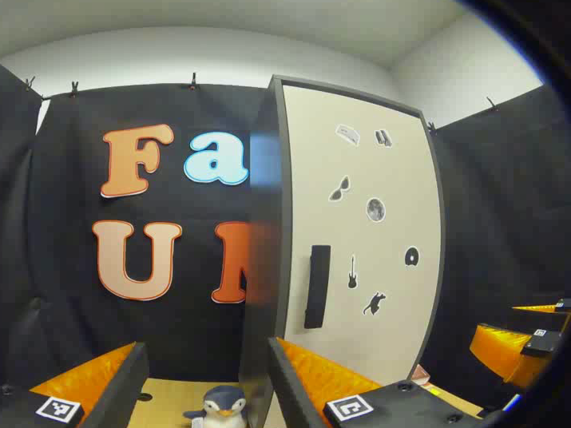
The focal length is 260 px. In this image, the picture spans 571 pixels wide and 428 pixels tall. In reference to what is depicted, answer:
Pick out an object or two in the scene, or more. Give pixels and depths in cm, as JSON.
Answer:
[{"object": "handle", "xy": [318, 287], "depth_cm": 37.3}, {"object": "plush penguin", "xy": [221, 414], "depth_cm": 38.7}]

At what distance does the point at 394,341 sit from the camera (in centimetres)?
43.9

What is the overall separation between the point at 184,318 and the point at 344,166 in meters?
0.734

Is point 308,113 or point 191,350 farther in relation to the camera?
point 191,350

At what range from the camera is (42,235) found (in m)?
0.608

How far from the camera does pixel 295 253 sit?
0.397 meters

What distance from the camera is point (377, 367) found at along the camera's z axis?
0.425 meters

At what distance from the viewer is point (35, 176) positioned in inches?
24.38

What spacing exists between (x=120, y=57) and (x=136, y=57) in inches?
3.74

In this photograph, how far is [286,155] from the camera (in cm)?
42.4

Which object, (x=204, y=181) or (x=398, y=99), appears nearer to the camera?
(x=204, y=181)

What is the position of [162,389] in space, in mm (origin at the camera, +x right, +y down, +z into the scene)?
(-372, 707, 618)

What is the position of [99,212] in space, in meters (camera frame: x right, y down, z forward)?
(-0.658, -0.014, 0.737)

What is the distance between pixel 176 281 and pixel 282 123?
66.0cm

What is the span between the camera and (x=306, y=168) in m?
0.424

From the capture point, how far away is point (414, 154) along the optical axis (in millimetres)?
502

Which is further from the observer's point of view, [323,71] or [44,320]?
[323,71]

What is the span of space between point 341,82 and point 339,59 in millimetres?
295
